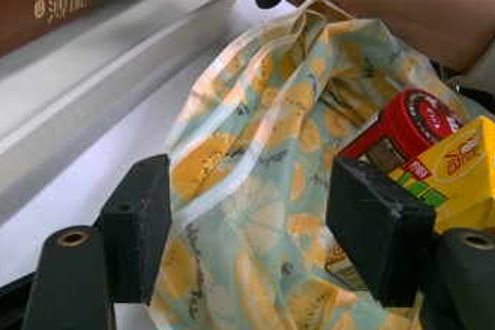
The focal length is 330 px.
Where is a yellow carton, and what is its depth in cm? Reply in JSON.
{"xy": [477, 176], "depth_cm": 14.6}
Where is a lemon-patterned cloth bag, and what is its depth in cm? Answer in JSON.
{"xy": [260, 183], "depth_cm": 15.1}
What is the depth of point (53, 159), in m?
0.182
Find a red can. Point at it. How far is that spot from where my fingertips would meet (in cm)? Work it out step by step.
Where the fingertips would meet: at (246, 181), depth ~ 11.2 cm
Red can: at (410, 126), depth ~ 20.6 cm
Forward = object depth - fingertip depth = 20.6 - 11.2 = 9.4 cm
Right of the fingertips ~ 11.3 cm
Down from the fingertips ~ -3.3 cm
Straight-line distance = sqrt(forward**2 + right**2 + down**2) = sqrt(9.4**2 + 11.3**2 + (-3.3)**2) = 15.1 cm
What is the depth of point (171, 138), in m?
0.170
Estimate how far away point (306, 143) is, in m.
0.267
